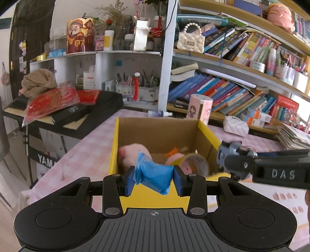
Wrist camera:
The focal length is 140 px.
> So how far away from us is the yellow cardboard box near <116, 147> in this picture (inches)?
The yellow cardboard box near <116, 147> sits about 10.4 in away.
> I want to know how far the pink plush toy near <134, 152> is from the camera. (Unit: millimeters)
Approximately 309 mm.
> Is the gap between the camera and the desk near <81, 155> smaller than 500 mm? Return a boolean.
true
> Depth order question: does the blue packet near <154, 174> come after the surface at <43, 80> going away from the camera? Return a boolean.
false
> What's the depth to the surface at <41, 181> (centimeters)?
Its depth is about 26.8 cm.
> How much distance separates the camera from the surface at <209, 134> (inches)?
Approximately 13.8 in.
